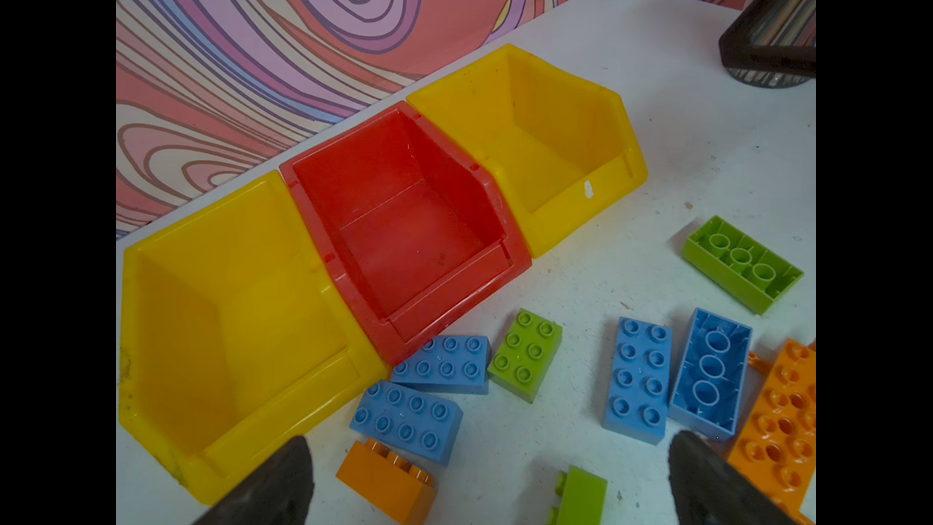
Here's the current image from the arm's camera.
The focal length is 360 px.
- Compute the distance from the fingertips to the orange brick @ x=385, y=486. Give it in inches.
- about 5.0 in
